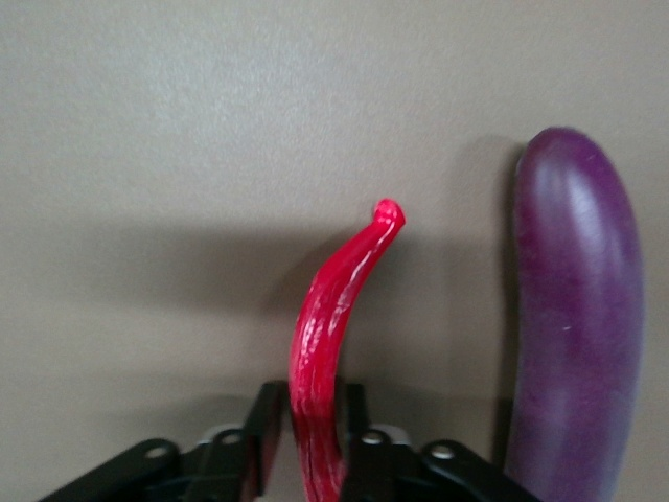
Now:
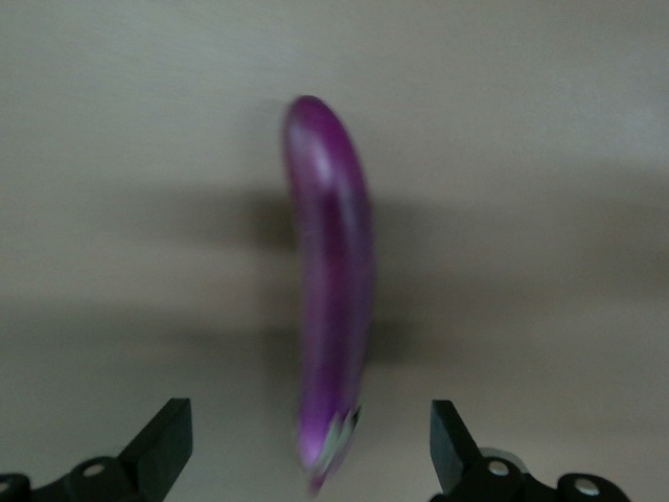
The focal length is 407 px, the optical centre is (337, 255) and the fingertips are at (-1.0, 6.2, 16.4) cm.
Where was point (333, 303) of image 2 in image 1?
[579, 442]
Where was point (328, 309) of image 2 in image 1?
[573, 447]
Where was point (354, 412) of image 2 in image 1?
out of view
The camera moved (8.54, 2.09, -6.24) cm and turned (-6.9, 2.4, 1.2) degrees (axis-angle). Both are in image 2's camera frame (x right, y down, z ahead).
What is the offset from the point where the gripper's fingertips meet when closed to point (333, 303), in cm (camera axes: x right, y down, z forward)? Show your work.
In image 1: (579, 442)
Lens distortion: small
Without the rotation = (579, 442) rotated by (6.9, -2.4, -1.2) degrees = (549, 378)
Shift in x = 549 - 333 = 216 px
Pixels from centre = 549 - 337 = 212 px
Depth = (focal length × move right - pixels from centre × move ahead) / shift = (407 × 8.54 - 212 × (-6.24)) / 216 = (3475.78 - (-1322.88)) / 216 = 4798.66 / 216 = 22.2 cm
Right of the camera = (x - centre x) × depth / focal length = (333 - 337) × 22.2 / 407 = -0.2 cm
Down from the camera = (y - centre y) × depth / focal length = (303 - 255) × 22.2 / 407 = 2.6 cm
From the fingertips = (right, down, depth) - fingertips = (-0.2, 2.6, 22.2) - (-1.0, 6.2, 16.4) = (0.8, -3.6, 5.8) cm
Would the fingertips close on that exact spot? no
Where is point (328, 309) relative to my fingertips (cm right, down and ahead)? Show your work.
In image 1: (573, 447)
Lens distortion: small
Without the rotation = (573, 447) rotated by (6.9, -2.4, -1.2) degrees = (544, 382)
Shift in x = 544 - 328 = 216 px
Pixels from centre = 544 - 337 = 207 px
Depth = (focal length × move right - pixels from centre × move ahead) / shift = (407 × 8.54 - 207 × (-6.24)) / 216 = (3475.78 - (-1291.68)) / 216 = 4767.46 / 216 = 22.1 cm
Right of the camera = (x - centre x) × depth / focal length = (328 - 337) × 22.1 / 407 = -0.5 cm
Down from the camera = (y - centre y) × depth / focal length = (309 - 255) × 22.1 / 407 = 2.9 cm
From the fingertips = (right, down, depth) - fingertips = (-0.5, 2.9, 22.1) - (-1.0, 6.2, 16.4) = (0.5, -3.3, 5.7) cm
Would the fingertips close on that exact spot? no
